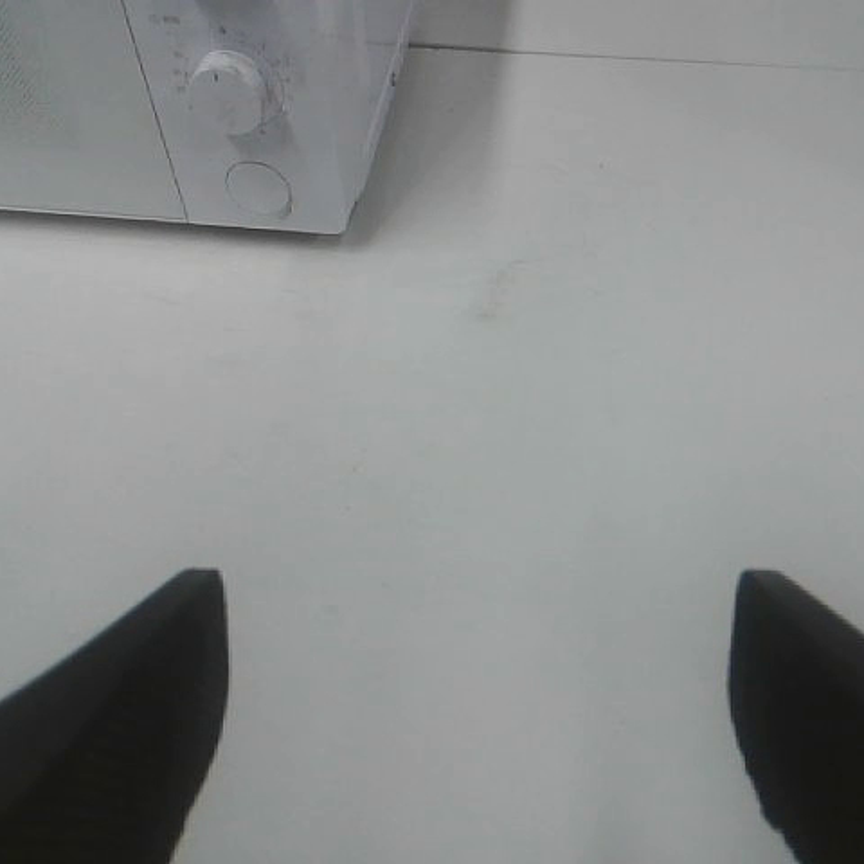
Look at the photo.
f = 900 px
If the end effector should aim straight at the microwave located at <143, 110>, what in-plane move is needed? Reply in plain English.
The alignment correction needed for the microwave located at <143, 110> in the gripper's own frame is 16.8 centimetres to the left and 4.4 centimetres up.

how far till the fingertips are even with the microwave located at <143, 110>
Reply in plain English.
The approach depth from the fingertips to the microwave located at <143, 110> is about 39.6 centimetres.

